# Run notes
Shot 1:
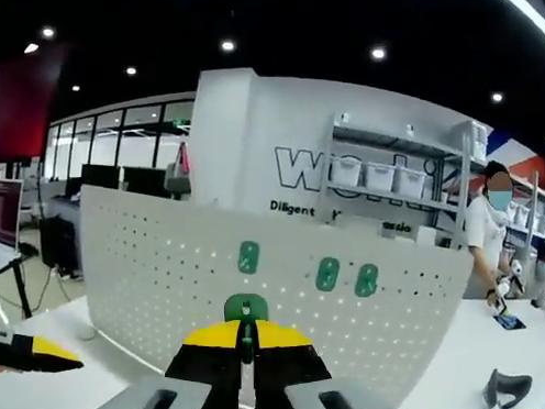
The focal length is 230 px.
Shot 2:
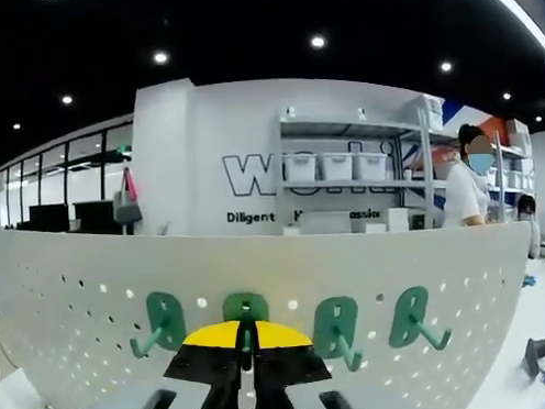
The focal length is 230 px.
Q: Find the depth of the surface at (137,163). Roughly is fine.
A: 230 centimeters
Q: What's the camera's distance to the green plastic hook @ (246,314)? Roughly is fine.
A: 12 centimeters
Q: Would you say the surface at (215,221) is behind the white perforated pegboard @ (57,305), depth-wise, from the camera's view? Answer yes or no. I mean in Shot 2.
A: yes
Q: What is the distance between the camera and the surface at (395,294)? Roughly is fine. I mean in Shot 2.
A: 12 centimeters
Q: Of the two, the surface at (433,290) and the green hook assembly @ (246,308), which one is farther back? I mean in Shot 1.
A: the surface at (433,290)
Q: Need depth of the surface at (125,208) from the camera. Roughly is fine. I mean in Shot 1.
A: 34 centimeters
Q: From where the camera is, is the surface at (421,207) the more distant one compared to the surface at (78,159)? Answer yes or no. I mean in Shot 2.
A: no
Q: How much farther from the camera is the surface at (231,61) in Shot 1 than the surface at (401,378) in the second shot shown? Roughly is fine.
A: 262 centimeters
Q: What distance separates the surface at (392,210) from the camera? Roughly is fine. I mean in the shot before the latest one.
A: 247 centimeters
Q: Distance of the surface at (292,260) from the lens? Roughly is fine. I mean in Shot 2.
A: 12 centimeters
